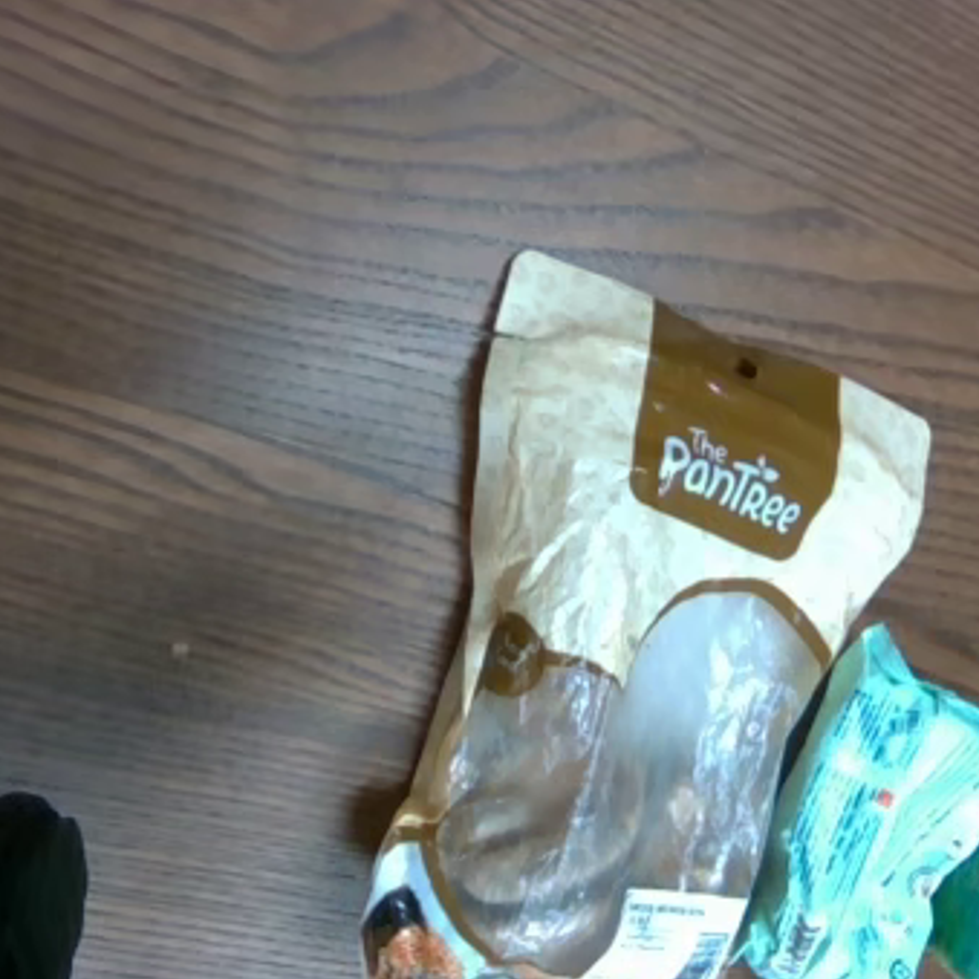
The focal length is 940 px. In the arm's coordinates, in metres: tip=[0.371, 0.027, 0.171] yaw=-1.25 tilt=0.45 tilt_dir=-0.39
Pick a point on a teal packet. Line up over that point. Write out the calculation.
Teal packet: pixel (908, 775)
Spot straight below the gripper: (328, 563)
Gap right in the picture ≈ 0.177 m
Gap up in the picture ≈ -0.071 m
Picture right, in the arm's axes = (cos(yaw), sin(yaw)) = (cos(-1.25), sin(-1.25)) = (0.315, -0.949)
Picture up, in the arm's axes = (-sin(yaw), cos(yaw)) = (0.949, 0.315)
Move = gap right * picture right + gap up * picture up = 0.177 * (0.315, -0.949) + (-0.071) * (0.949, 0.315) = (-0.012, -0.190) m
New position = tip + move = (0.371, 0.027) + (-0.012, -0.190) = (0.359, -0.163) m
Length of the move = sqrt((-0.012)^2 + (-0.190)^2) = 0.190 m
Lined up to begin with (within 0.02 m)? 0.190 >= 0.02, so no
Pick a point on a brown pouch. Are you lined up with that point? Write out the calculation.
Brown pouch: pixel (697, 472)
Spot straight below the gripper: (328, 563)
Gap right in the picture ≈ 0.098 m
Gap up in the picture ≈ 0.026 m
Picture right, in the arm's axes = (cos(yaw), sin(yaw)) = (cos(-1.25), sin(-1.25)) = (0.315, -0.949)
Picture up, in the arm's axes = (-sin(yaw), cos(yaw)) = (0.949, 0.315)
Move = gap right * picture right + gap up * picture up = 0.098 * (0.315, -0.949) + 0.026 * (0.949, 0.315) = (0.056, -0.085) m
New position = tip + move = (0.371, 0.027) + (0.056, -0.085) = (0.427, -0.058) m
Length of the move = sqrt(0.056^2 + (-0.085)^2) = 0.102 m
Lined up (within 0.02 m)? 0.102 >= 0.02, so no
